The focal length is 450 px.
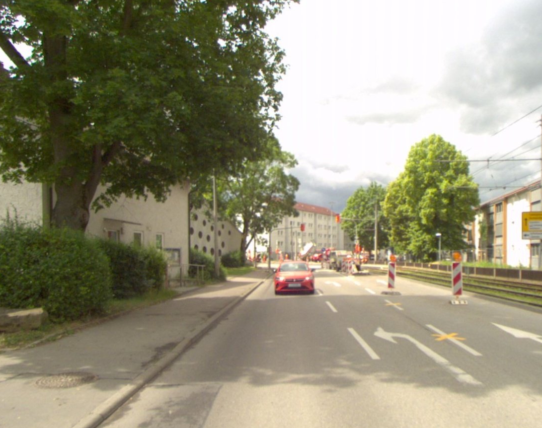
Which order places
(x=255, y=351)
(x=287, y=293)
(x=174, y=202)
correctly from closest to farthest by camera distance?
1. (x=255, y=351)
2. (x=287, y=293)
3. (x=174, y=202)

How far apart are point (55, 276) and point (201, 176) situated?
13.9ft

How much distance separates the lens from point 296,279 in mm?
18539

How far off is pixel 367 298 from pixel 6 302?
12807 millimetres

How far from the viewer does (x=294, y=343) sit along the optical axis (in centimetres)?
867

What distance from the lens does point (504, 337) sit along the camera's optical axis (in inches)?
333

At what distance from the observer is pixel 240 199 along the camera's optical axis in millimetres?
59442

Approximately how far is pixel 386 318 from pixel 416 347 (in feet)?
12.6

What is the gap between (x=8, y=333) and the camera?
8118 mm

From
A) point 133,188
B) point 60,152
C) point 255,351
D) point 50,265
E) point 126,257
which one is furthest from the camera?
point 126,257

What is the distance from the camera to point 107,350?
7.87 meters

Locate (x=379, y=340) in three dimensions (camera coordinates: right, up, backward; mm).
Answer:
(2202, -2543, -8747)

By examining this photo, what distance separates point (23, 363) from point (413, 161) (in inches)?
2307

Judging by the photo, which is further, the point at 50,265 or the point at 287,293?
the point at 287,293

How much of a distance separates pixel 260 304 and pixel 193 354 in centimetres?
842

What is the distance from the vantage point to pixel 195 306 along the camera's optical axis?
14745 millimetres

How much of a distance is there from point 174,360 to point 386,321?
6.05m

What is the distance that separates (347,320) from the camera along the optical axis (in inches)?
461

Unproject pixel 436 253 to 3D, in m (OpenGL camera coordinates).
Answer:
(22.56, -5.48, -59.86)

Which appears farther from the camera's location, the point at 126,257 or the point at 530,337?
the point at 126,257

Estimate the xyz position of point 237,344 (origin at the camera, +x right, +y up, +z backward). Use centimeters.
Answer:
(-63, -259, -870)

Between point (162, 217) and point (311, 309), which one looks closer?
point (311, 309)

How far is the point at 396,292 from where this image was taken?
1939 cm
